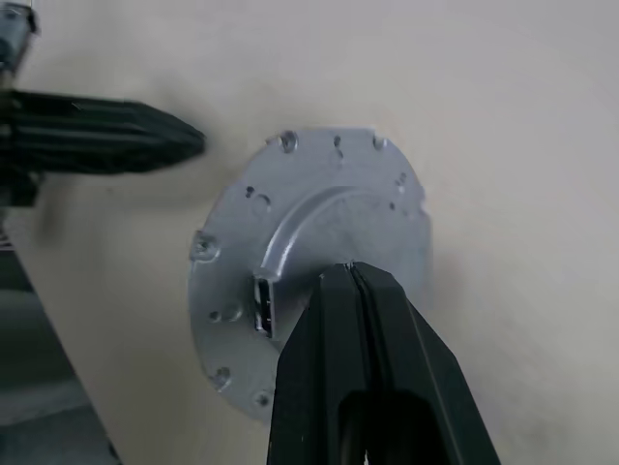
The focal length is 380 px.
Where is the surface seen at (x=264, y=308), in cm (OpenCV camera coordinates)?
(-1.0, 1.9, 9.7)

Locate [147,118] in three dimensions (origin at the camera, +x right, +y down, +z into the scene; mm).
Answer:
(-67, -49, 162)

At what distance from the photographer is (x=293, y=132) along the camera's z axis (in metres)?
0.102

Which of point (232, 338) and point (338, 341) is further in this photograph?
point (232, 338)

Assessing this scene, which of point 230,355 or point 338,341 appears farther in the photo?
point 230,355

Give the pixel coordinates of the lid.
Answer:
(309, 281)

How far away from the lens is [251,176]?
0.098m

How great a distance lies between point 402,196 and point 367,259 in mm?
26

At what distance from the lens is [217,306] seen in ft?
0.314

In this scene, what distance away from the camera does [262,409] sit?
4.07 inches

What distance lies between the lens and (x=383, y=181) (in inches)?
4.61

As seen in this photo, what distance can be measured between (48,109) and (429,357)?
171mm

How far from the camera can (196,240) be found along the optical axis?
0.094 m

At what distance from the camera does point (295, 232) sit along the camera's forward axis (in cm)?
10.0

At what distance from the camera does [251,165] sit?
0.098m

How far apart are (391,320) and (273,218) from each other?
0.148 feet
